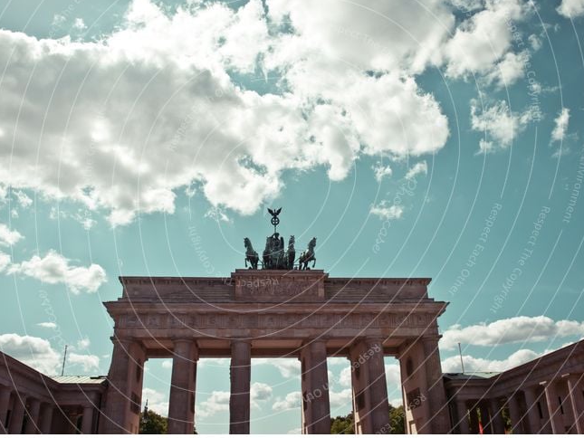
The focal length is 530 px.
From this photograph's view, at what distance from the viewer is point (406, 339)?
51.7m

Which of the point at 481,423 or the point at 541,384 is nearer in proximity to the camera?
the point at 541,384

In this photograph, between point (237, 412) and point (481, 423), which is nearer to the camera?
point (237, 412)

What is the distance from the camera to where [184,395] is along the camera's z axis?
46.5m

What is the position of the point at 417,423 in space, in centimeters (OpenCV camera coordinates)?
(1181, 1925, 5035)

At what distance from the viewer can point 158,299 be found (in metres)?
49.3

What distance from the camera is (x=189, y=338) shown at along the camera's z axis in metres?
48.1

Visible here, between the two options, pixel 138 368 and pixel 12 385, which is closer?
pixel 12 385

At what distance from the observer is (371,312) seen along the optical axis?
164ft

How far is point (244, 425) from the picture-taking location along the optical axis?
4509cm

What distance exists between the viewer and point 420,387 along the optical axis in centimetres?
5015

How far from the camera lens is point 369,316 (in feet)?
164

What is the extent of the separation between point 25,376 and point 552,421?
42.1m

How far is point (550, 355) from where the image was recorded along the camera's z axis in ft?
136

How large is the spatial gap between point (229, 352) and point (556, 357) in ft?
100

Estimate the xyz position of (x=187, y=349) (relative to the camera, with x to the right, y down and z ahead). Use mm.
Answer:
(-9459, 11922, 47773)

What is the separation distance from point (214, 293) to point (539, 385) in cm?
2930

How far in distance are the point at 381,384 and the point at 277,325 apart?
1066cm

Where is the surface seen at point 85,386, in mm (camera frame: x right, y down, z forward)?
(-18981, 15491, 48063)

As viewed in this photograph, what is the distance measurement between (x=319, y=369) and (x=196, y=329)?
1164 cm

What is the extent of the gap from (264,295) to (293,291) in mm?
2770
